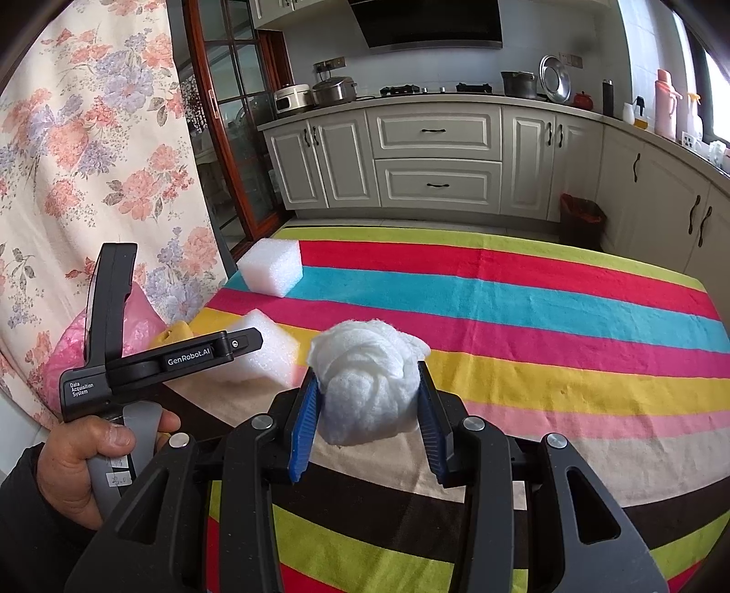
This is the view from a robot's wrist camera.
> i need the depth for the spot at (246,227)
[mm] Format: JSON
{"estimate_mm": 1886}
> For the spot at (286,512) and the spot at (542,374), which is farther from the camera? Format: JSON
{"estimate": "spot at (542,374)"}
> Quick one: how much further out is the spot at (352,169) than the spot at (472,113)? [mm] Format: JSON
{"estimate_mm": 476}
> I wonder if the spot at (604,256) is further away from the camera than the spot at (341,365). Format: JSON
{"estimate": true}
